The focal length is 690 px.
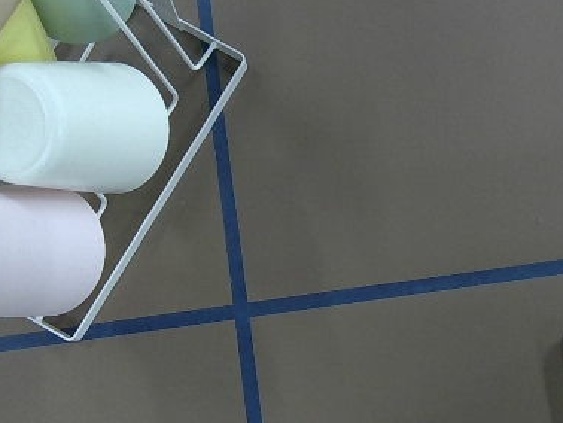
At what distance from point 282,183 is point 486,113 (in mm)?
149

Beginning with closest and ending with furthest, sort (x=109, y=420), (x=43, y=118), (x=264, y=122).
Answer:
(x=43, y=118)
(x=109, y=420)
(x=264, y=122)

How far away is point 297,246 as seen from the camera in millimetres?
470

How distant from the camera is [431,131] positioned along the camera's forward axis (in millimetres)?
480

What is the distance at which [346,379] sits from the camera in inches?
17.72

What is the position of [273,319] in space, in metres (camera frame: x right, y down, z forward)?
(-0.005, 0.072, 0.461)

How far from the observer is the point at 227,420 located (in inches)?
17.68

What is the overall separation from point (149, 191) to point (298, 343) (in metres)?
0.146

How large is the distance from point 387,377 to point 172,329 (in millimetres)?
147

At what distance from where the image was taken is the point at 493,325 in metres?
0.451

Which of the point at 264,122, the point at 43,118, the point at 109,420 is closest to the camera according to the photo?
the point at 43,118

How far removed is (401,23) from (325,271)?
186 mm

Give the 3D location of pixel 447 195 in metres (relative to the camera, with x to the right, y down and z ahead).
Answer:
(0.113, -0.011, 0.470)

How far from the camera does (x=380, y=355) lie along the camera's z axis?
45.2cm

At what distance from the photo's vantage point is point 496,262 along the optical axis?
46.0cm

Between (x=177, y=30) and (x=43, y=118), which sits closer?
(x=43, y=118)

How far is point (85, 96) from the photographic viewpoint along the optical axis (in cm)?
34.1

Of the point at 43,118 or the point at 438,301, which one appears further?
the point at 438,301

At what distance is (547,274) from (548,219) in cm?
3.7

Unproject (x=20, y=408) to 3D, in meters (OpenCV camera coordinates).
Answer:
(-0.173, 0.131, 0.458)

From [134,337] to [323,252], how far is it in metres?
0.139

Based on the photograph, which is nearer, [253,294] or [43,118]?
[43,118]

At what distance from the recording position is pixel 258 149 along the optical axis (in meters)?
0.484
